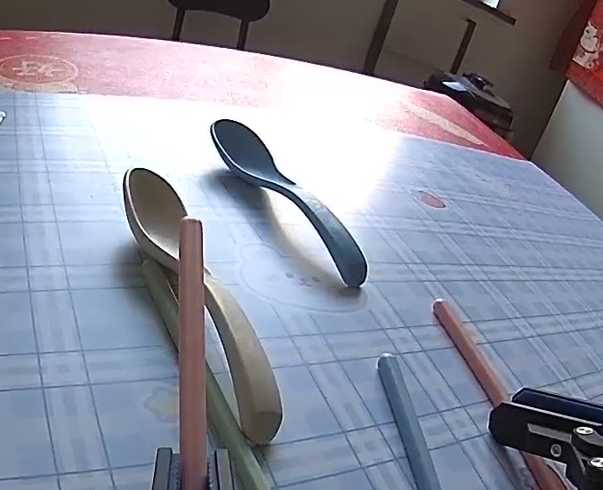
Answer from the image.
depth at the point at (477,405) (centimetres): 23.2
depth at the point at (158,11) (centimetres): 121.6
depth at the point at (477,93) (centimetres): 136.4
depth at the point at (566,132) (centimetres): 180.0
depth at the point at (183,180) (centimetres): 31.1
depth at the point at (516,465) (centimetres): 20.9
